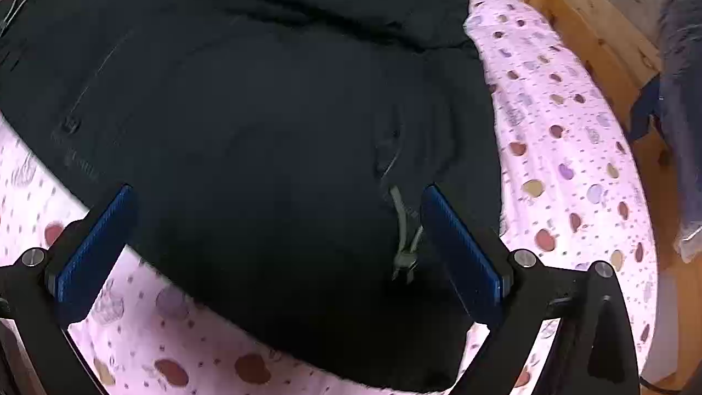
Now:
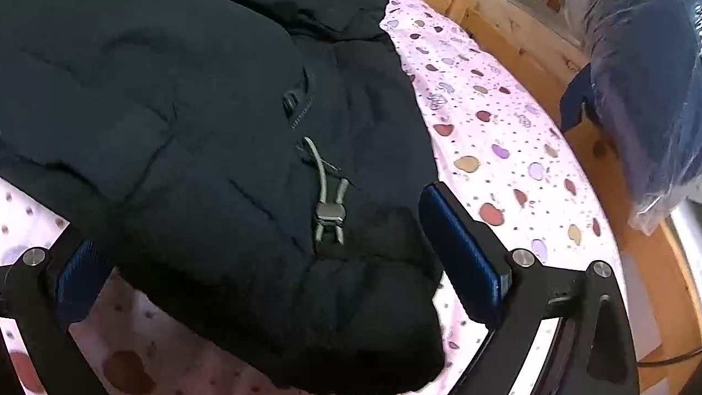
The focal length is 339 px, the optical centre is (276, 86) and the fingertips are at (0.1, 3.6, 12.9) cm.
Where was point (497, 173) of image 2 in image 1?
[559, 196]
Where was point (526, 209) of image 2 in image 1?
[578, 234]
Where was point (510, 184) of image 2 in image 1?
[569, 208]
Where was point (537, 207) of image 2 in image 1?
[589, 231]
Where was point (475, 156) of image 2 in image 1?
[541, 179]
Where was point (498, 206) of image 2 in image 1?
[553, 232]
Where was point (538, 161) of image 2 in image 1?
[598, 182]
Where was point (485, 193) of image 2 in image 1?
[544, 219]
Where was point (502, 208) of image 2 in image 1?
[556, 234]
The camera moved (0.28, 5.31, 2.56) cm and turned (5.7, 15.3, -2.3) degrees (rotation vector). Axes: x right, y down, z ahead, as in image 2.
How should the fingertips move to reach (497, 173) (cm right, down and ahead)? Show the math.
Match in image 1: (559, 196)
Lens distortion: too large to triangulate
Depth ≈ 20.3 cm
Right of the camera ≈ 16.2 cm
Down from the camera ≈ 6.3 cm
From the fingertips = (right, down, depth) − fingertips = (16.2, 6.3, 20.3) − (0.1, 3.6, 12.9) = (16.1, 2.7, 7.4) cm
Between the fingers? no
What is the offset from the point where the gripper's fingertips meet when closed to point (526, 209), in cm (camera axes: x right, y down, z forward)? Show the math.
Match in image 1: (578, 234)
Lens distortion: too large to triangulate
Depth ≈ 16.6 cm
Right of the camera ≈ 16.4 cm
Down from the camera ≈ 8.1 cm
From the fingertips = (right, down, depth) − fingertips = (16.4, 8.1, 16.6) − (0.1, 3.6, 12.9) = (16.3, 4.5, 3.7) cm
Between the fingers? no
